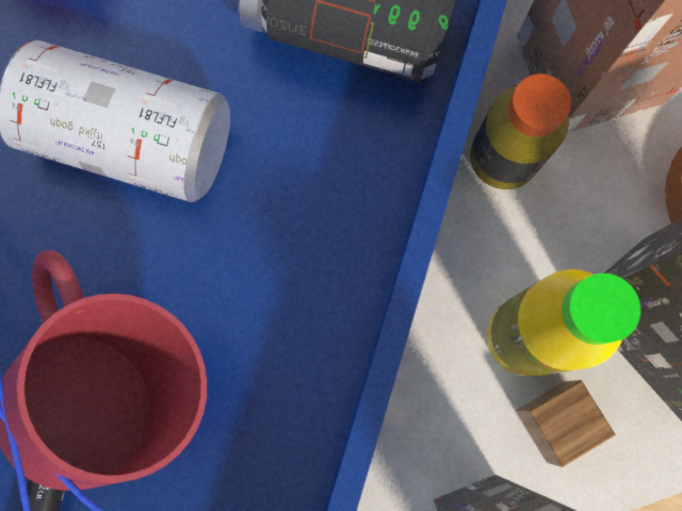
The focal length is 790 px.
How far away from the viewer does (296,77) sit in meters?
0.508

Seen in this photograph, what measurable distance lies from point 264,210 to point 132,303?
0.131 metres

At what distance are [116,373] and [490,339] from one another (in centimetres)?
22.1

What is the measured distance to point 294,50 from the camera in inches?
20.15

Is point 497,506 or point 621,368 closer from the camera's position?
point 497,506

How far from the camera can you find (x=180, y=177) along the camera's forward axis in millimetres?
440

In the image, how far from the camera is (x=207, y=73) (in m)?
0.509

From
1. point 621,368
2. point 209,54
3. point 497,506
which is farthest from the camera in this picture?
point 209,54

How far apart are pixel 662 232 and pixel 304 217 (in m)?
0.208

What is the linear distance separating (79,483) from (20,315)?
144mm

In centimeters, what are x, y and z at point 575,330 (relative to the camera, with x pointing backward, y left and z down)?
(-34.2, -10.1, 3.2)

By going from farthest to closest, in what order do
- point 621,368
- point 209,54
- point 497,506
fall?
point 209,54 > point 621,368 > point 497,506

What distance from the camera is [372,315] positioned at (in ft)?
1.575

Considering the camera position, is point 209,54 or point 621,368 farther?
point 209,54

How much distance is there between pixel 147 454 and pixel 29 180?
0.641ft

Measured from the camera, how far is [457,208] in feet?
1.623

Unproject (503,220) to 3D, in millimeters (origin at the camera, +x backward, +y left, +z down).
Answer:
(-493, -101, -22)

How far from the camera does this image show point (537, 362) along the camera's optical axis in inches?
15.71

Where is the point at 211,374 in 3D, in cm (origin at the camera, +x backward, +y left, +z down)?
(-47.3, 7.8, 7.1)

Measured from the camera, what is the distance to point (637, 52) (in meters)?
0.390

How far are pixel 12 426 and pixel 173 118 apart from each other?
18.0 cm

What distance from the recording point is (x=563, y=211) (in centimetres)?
49.5
